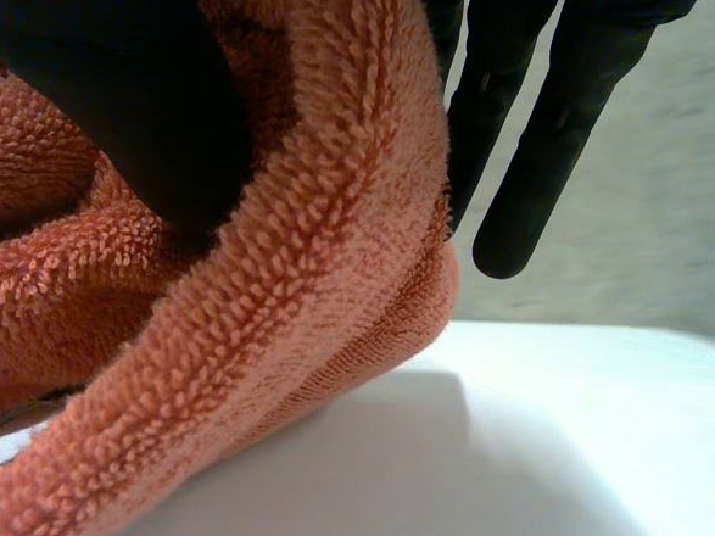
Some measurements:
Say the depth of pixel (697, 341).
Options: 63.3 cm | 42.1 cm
42.1 cm
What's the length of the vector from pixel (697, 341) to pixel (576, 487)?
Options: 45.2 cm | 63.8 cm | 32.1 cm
32.1 cm
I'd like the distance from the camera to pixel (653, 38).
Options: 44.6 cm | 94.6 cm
44.6 cm
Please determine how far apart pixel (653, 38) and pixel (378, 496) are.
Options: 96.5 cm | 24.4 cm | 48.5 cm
48.5 cm
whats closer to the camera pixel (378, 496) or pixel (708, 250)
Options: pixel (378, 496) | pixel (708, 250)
pixel (378, 496)
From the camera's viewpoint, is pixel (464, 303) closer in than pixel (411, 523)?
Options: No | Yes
No
